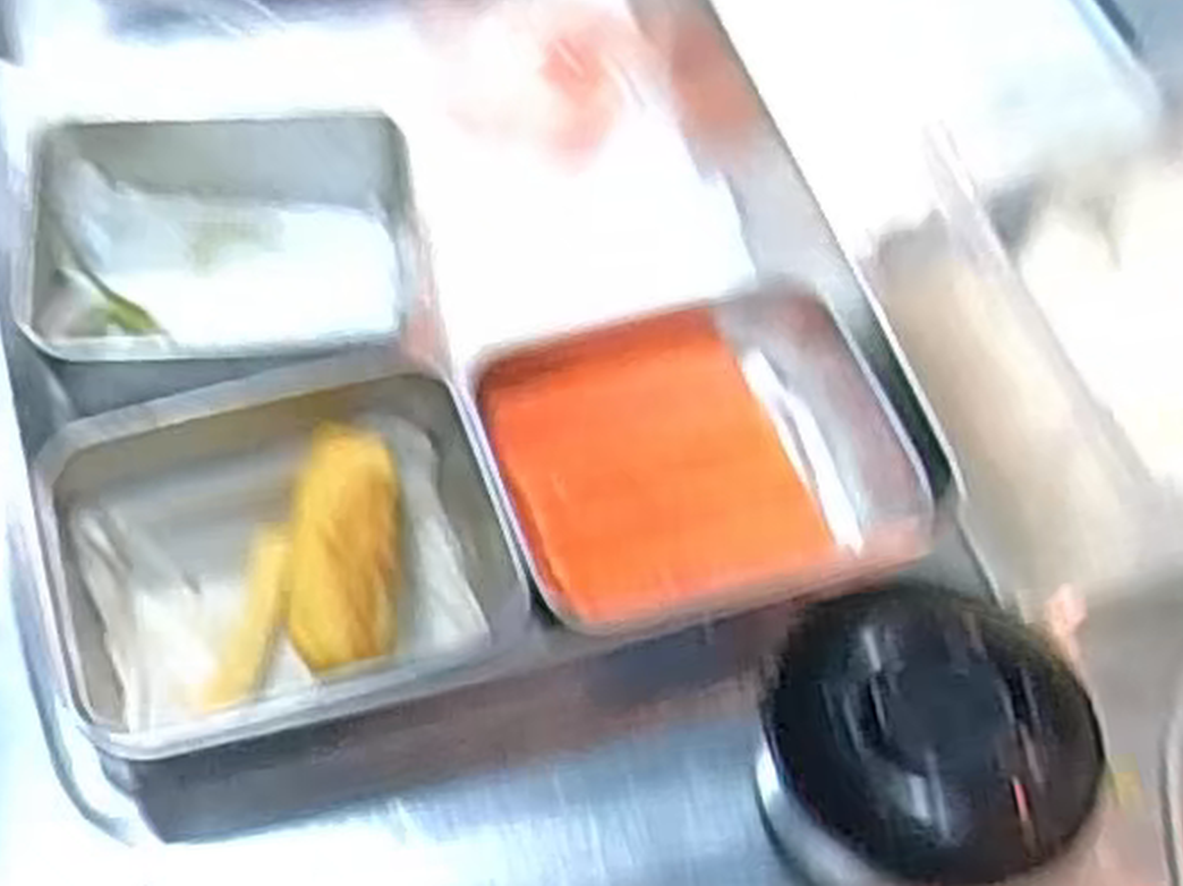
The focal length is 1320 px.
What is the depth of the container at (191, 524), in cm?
43.6
